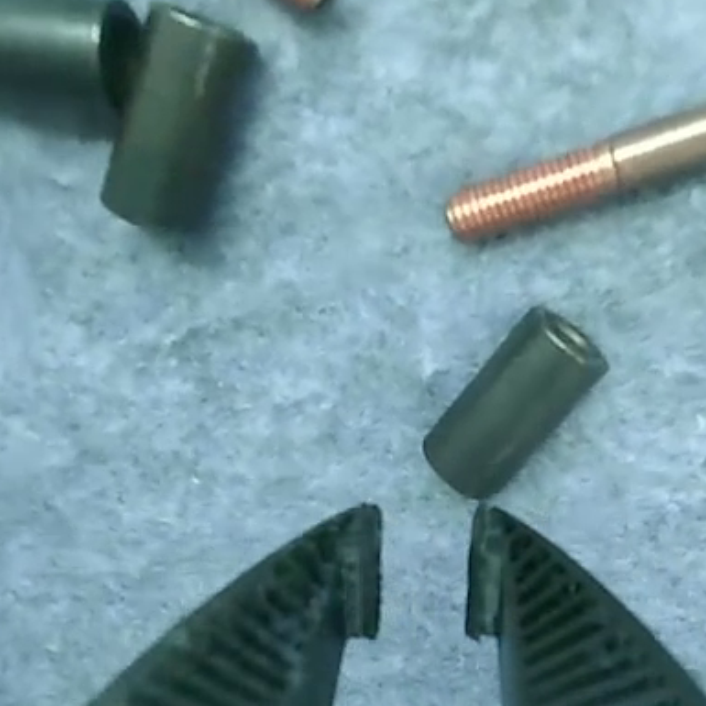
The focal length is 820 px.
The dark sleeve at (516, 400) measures 1.7 cm across.
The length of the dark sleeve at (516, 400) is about 3.8 cm.
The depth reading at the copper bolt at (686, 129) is 13.4 cm.
